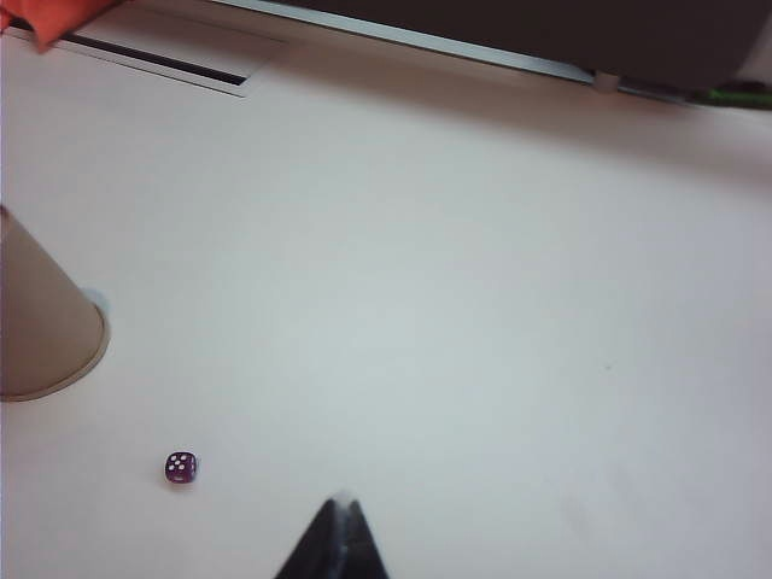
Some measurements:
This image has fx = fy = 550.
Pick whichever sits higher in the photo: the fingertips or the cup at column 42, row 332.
the cup at column 42, row 332

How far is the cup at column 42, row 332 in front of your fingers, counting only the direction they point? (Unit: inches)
6.7 inches

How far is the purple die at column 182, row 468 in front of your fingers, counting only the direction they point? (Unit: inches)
4.9 inches

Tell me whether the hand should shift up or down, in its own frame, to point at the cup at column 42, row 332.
down

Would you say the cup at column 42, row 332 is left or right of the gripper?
left

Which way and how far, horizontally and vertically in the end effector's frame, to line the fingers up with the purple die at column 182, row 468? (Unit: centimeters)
9.9 centimeters to the left, 13.9 centimeters down

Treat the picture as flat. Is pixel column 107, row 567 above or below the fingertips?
below

